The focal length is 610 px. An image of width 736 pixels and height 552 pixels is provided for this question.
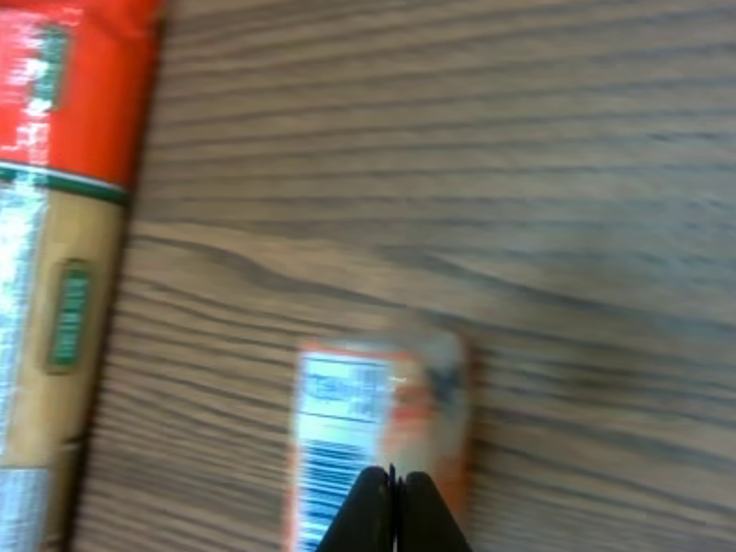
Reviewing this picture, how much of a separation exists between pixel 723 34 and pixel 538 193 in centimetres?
6.0

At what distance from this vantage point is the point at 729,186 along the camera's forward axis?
0.465ft

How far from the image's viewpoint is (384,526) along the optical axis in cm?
7.4

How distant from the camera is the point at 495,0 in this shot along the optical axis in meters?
0.166

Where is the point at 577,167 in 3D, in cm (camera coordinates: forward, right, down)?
(15.4, 5.4, -2.8)

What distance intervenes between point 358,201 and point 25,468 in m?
0.120

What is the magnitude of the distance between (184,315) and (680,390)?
14.0 centimetres

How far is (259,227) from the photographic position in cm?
18.3

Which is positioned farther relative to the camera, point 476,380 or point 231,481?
point 231,481

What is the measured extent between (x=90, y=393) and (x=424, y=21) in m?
0.151

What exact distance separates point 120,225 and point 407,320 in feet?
0.320

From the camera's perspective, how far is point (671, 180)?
0.146 m

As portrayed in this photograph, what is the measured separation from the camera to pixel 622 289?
5.81 inches

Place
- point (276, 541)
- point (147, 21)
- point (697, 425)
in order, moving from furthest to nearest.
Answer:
point (147, 21) → point (276, 541) → point (697, 425)

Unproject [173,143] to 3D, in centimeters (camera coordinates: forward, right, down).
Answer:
(19.6, -6.1, -4.2)

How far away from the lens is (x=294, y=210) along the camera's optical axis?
7.08 inches

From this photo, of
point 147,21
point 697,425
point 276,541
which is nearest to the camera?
point 697,425

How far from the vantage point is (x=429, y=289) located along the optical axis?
16.4 centimetres

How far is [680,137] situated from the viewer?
0.481 ft

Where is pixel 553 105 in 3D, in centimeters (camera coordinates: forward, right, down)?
(15.8, 4.9, -4.5)

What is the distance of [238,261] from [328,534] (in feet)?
0.404

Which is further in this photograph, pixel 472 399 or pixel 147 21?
pixel 147 21
